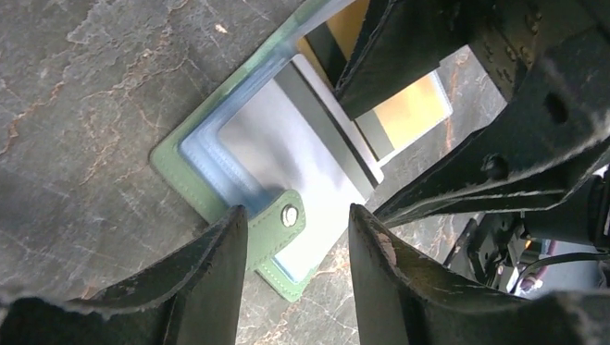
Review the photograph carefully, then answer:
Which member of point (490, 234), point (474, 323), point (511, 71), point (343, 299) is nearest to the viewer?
point (474, 323)

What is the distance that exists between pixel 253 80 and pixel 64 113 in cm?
7.5

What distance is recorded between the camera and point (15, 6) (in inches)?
4.84

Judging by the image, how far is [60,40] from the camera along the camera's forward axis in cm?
13.2

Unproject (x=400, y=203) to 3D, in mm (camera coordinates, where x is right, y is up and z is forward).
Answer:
(38, -13, 162)

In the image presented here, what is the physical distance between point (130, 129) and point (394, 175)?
167 mm

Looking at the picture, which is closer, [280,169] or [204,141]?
[204,141]

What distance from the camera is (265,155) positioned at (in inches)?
7.03

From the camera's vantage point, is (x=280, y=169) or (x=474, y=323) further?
(x=280, y=169)

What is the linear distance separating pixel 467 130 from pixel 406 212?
19.2 cm

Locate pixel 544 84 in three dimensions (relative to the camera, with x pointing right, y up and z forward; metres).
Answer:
(0.055, 0.020, 0.091)

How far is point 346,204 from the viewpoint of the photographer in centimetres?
21.2

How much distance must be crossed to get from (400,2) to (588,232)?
0.949 ft

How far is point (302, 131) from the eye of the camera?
187mm

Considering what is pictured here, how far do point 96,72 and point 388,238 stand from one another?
0.375 feet

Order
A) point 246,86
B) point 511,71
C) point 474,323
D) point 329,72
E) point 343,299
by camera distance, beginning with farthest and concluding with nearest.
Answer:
point 343,299, point 329,72, point 246,86, point 511,71, point 474,323

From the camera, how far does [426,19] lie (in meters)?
0.16

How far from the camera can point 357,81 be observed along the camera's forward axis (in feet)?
0.60

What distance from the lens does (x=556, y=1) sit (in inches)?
3.76

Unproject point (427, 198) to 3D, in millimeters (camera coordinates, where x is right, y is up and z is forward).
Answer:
(46, -10, 150)

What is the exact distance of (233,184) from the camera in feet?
0.57

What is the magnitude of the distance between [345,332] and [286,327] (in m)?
0.05
